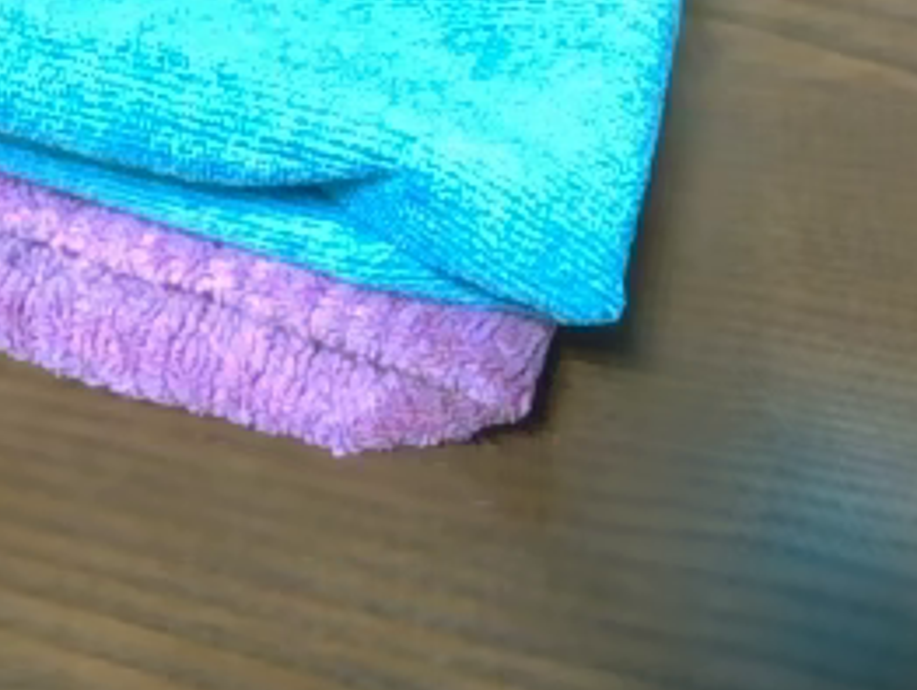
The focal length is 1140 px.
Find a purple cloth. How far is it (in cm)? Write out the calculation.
Location: (190, 323)
Edge pixels: (135, 395), (188, 235)
Apparent span = √((188 − 135)² + (395 − 235)²) = 169 px
Physical span ≈ 3.2 cm
Distance = focal length × physical span ÷ apparent span = 1140 × 3.2 ÷ 169 = 21.6 cm
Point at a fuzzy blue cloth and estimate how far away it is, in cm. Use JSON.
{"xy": [330, 71], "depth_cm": 18.3}
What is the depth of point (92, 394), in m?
0.229
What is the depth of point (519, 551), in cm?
20.9
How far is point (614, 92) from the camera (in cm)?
19.8
